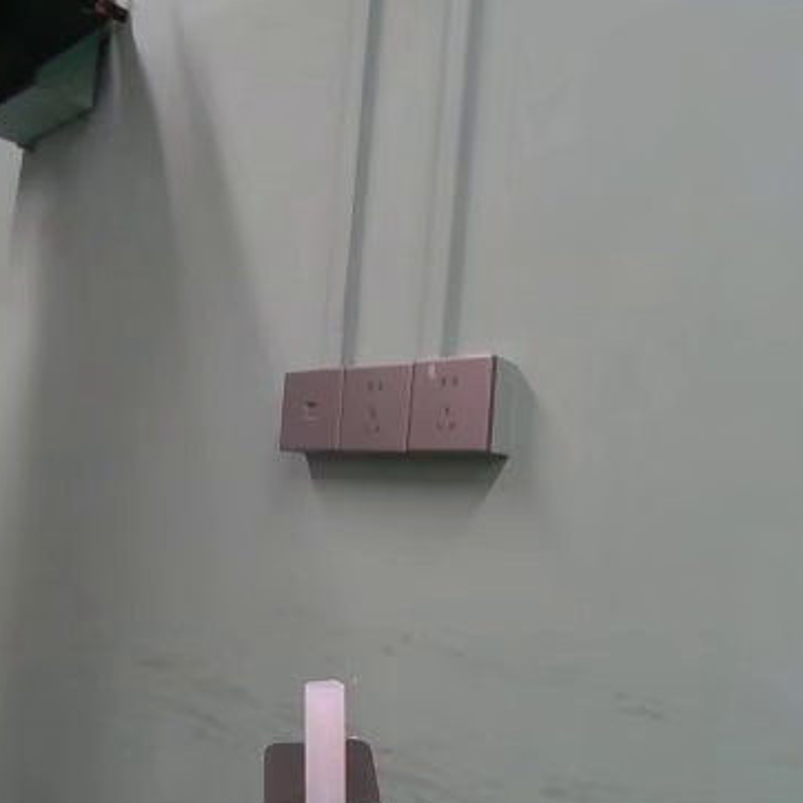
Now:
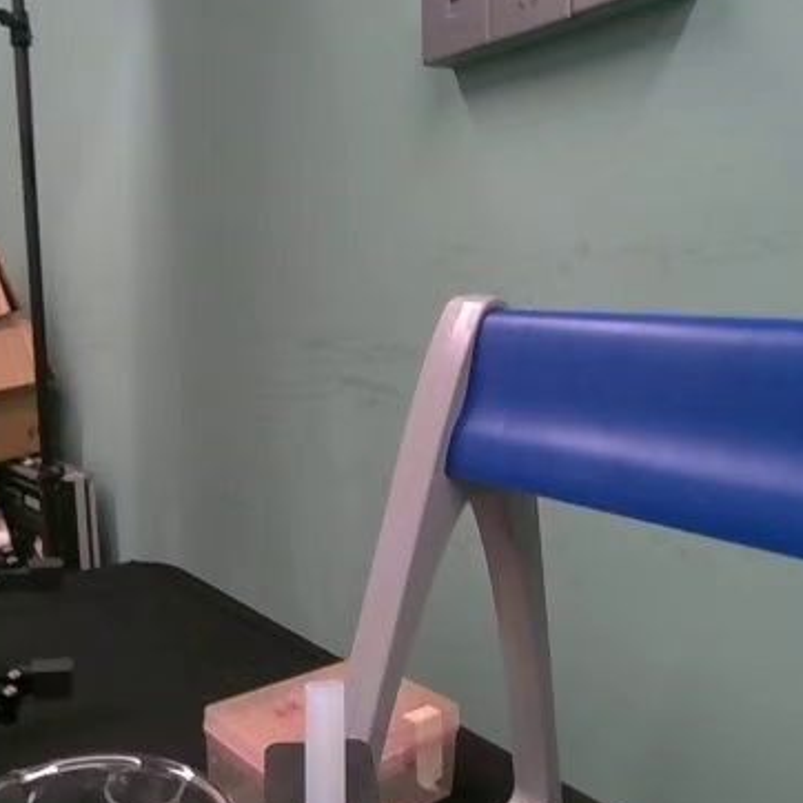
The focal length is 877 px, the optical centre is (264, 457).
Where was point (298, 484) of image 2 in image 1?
[117, 800]
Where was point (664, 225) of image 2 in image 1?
[474, 638]
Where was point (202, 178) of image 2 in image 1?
[62, 478]
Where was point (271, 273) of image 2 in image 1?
[117, 585]
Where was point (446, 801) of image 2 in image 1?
out of view
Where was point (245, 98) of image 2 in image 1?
[114, 419]
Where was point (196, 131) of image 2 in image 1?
[62, 434]
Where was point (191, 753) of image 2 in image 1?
out of view
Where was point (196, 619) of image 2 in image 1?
out of view
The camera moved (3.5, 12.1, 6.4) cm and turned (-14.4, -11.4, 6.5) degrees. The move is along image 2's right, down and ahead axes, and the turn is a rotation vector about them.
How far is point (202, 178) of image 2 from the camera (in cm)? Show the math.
Match in image 1: (62, 478)
Lens distortion: small
With the camera's turn undone = (62, 478) rotated by (14.4, 11.4, -6.5) degrees = (229, 269)
Shift in y = 269 - 178 = 91 px
Pixels from centre = 269 - 457 = -188 px
Depth = (focal length × move down - pixels from centre × move ahead) / shift = (877 × 12.1 - (-188) × 6.4) / 91 = (10611.7 - (-1203.2)) / 91 = 11814.9 / 91 = 129.8 cm
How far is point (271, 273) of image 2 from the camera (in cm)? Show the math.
Match in image 1: (117, 585)
Lens distortion: small
With the camera's turn undone = (117, 585) rotated by (14.4, 11.4, -6.5) degrees = (296, 369)
Shift in y = 369 - 273 = 96 px
Pixels from centre = 369 - 457 = -88 px
Depth = (focal length × move down - pixels from centre × move ahead) / shift = (877 × 12.1 - (-88) × 6.4) / 96 = (10611.7 - (-563.2)) / 96 = 11174.9 / 96 = 116.4 cm
